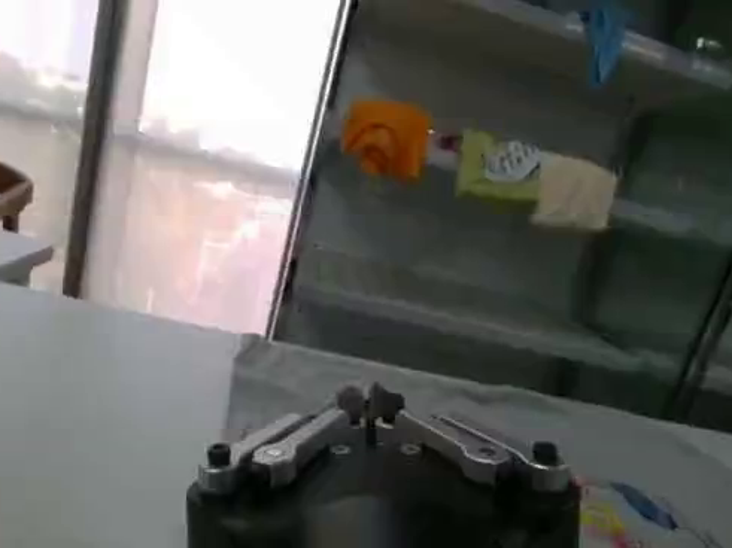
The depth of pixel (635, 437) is 587 millimetres.
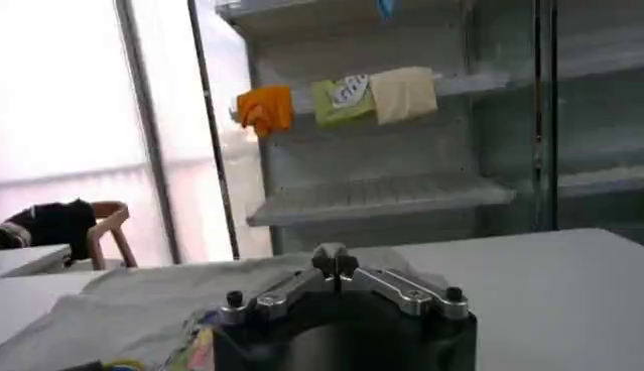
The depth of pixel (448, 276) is 455 millimetres.
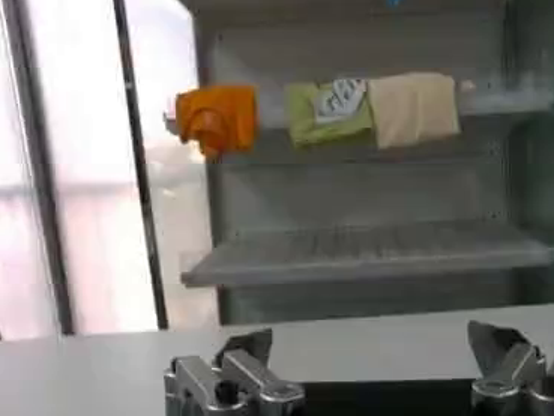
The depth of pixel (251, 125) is 1159 millimetres.
